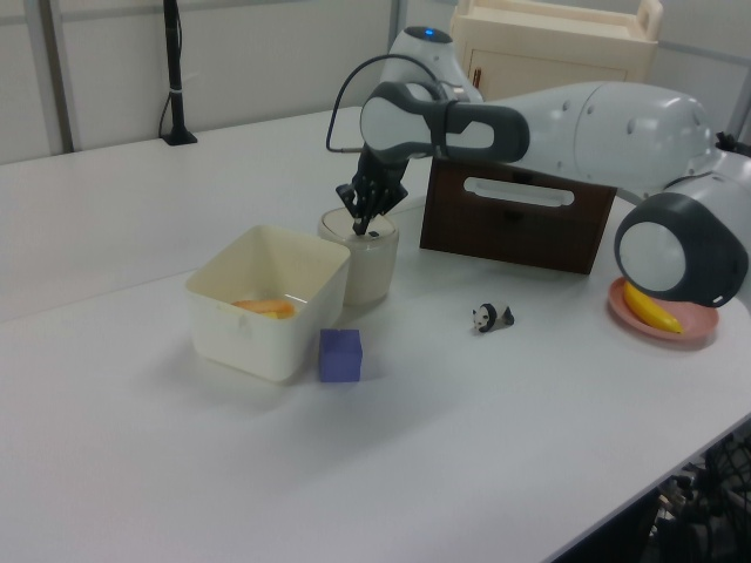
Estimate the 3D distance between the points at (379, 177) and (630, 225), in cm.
48.9
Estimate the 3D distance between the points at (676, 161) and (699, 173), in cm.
2.5
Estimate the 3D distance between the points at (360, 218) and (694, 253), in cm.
62.8
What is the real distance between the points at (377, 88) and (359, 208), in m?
0.284
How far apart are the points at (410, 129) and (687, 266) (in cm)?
37.1
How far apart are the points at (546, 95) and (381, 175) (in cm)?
35.6
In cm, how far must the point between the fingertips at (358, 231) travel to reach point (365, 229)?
1.8
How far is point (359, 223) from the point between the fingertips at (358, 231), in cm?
2.7
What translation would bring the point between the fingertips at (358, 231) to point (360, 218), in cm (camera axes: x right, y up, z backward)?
0.5, 1.9, 3.1
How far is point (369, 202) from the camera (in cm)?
113.6
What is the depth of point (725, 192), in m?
0.659
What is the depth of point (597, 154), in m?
0.727
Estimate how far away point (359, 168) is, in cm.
110.1
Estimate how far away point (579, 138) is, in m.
0.739
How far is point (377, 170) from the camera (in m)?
1.078
